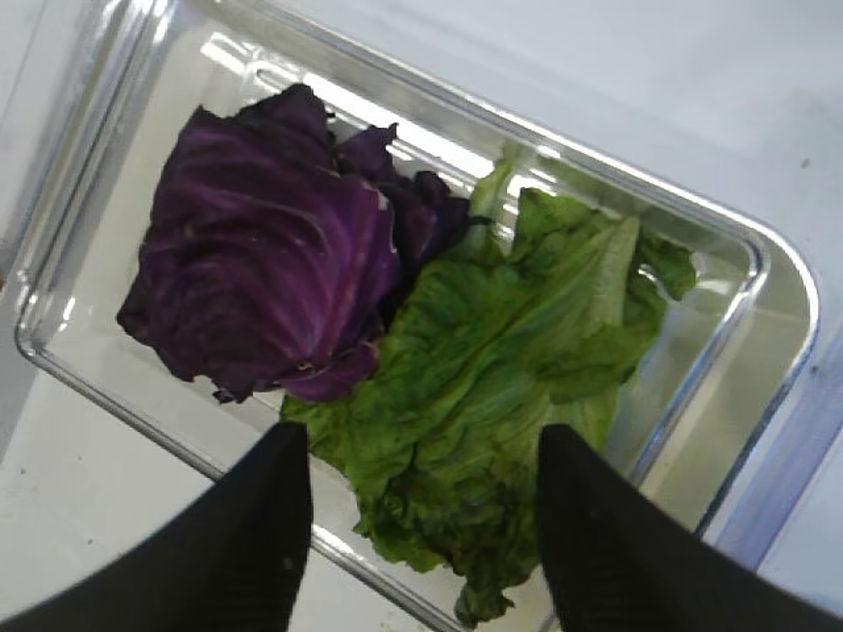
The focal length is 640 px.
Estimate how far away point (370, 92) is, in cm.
22.9
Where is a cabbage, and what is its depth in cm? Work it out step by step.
Location: (271, 269)
Endpoints: (190, 381), (354, 134)
Apparent span = sqrt((354 - 190)^2 + (381 - 134)^2) = 296 px
Physical span: about 10.0 cm
Depth = focal length * physical span / apparent span = 640 * 10.0 / 296 = 21.6 cm
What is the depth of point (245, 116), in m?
0.215
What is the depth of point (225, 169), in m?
0.201
